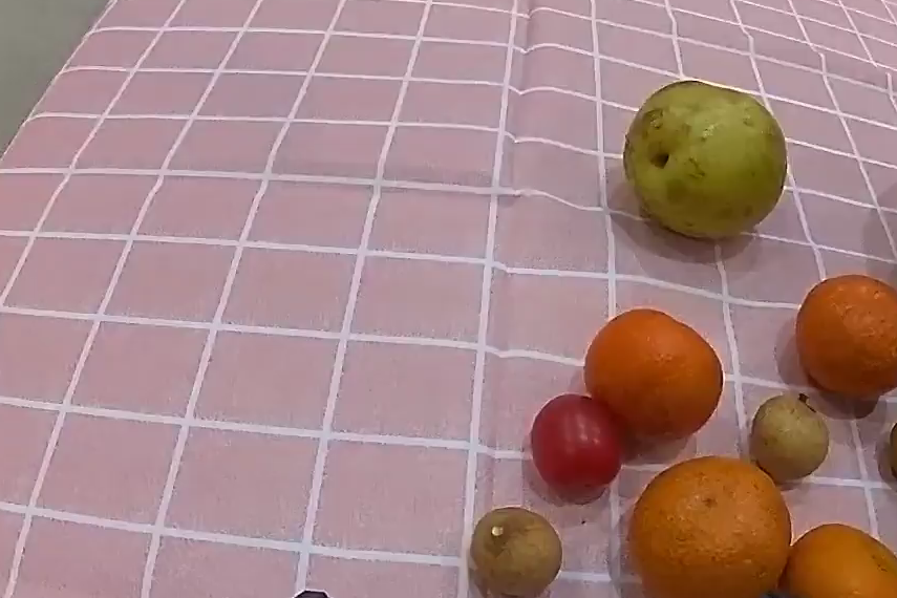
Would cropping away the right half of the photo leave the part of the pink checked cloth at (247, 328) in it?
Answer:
Yes
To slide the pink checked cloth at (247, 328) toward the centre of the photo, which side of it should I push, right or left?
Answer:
Left
